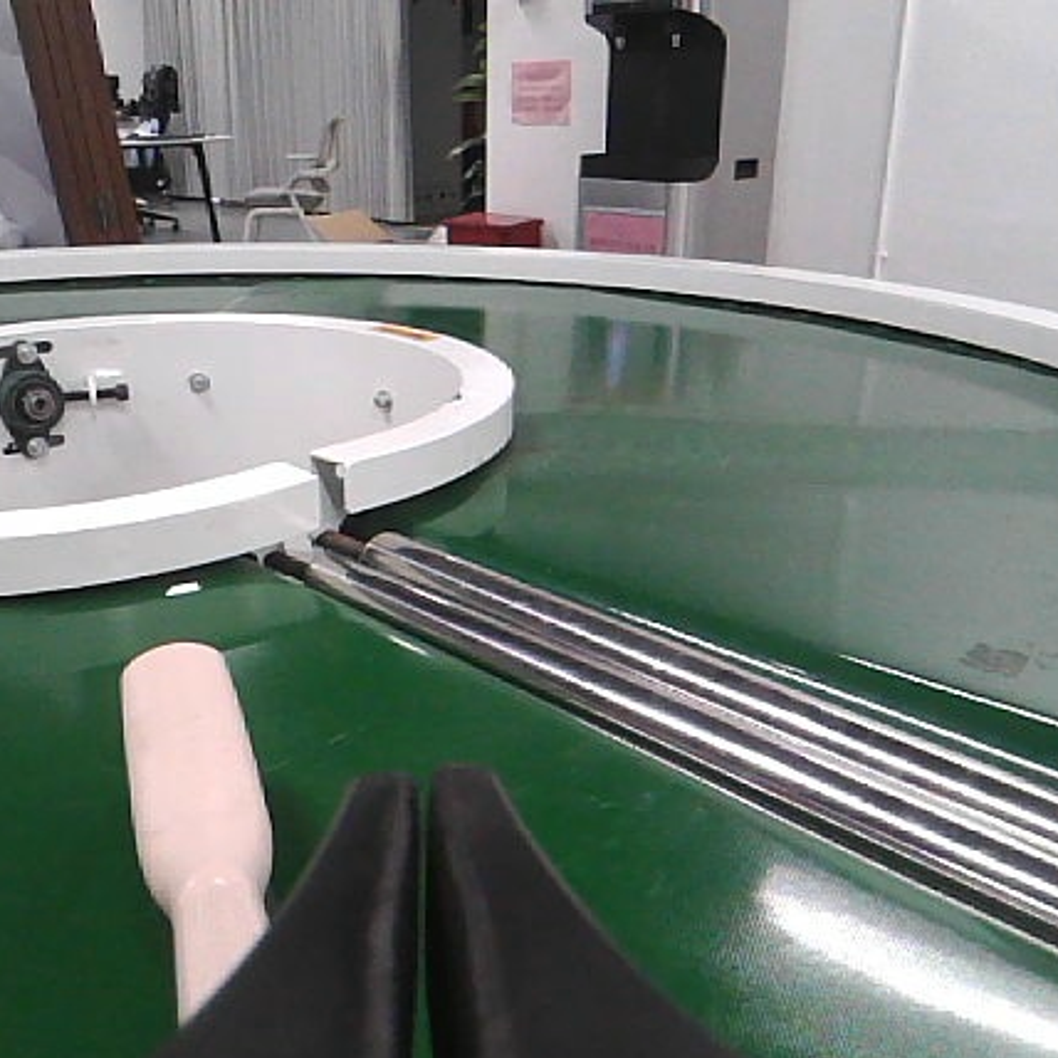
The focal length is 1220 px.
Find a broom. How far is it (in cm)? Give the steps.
Position in the image: (196, 794)
Edge pixels: (136, 842), (267, 813)
Span in the image = √((267 − 136)² + (842 − 813)²) = 134 px
True span ≈ 3.7 cm
Depth = focal length × true span / span in the image = 1220 × 3.7 / 134 = 33.7 cm
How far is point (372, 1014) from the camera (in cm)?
7.6
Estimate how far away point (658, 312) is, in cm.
136.9
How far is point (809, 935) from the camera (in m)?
0.376
